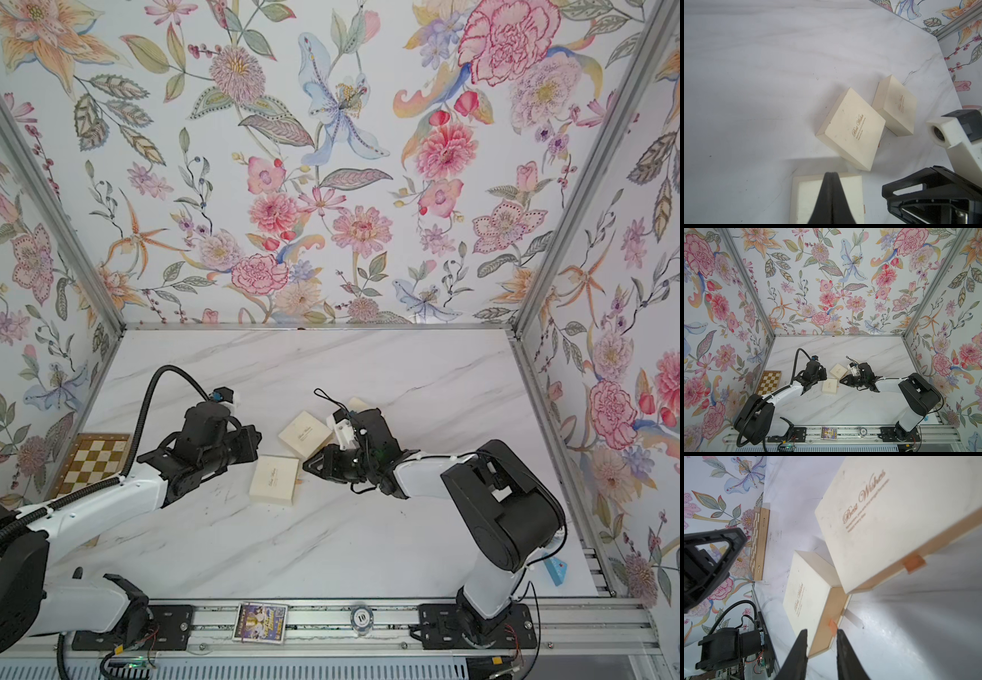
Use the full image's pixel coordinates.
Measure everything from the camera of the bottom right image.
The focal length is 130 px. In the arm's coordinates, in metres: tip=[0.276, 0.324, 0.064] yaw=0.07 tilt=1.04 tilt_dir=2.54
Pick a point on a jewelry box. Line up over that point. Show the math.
Jewelry box: at (806, 594)
Spot straight below the gripper: (864, 624)
Offset right in the image ≈ -0.045 m
Offset up in the image ≈ 0.026 m
Image right, in the arm's axes = (cos(yaw), sin(yaw)) = (cos(0.07), sin(0.07)) = (0.998, 0.070)
Image up, in the arm's axes = (-sin(yaw), cos(yaw)) = (-0.070, 0.998)
Move = offset right * image right + offset up * image up = -0.045 * (0.998, 0.070) + 0.026 * (-0.070, 0.998) = (-0.047, 0.023) m
Target = tip + move = (0.276, 0.324) + (-0.047, 0.023) = (0.229, 0.347) m
Length of the move = sqrt((-0.047)^2 + 0.023^2) = 0.052 m
Lined up to begin with (within 0.02 m)? 0.052 >= 0.02, so no
